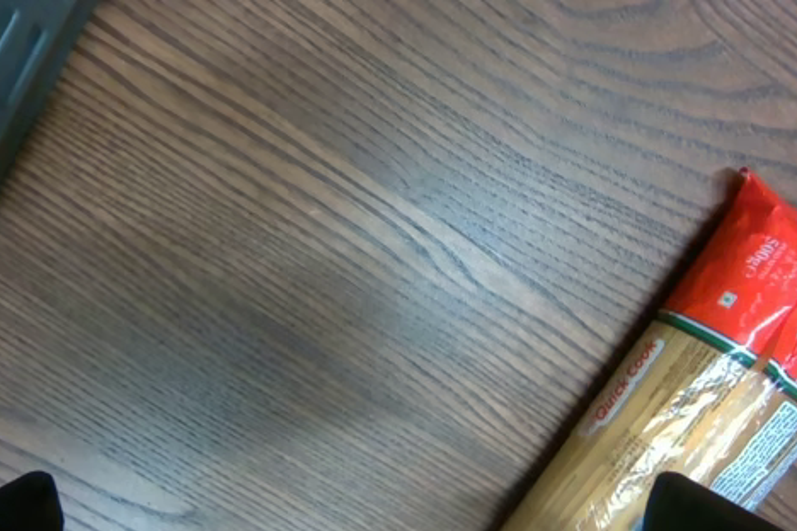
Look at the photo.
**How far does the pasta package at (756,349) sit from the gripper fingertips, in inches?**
I estimate 7.7 in.

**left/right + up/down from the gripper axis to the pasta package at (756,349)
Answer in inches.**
Shift 6.2 in right and 1.3 in down.

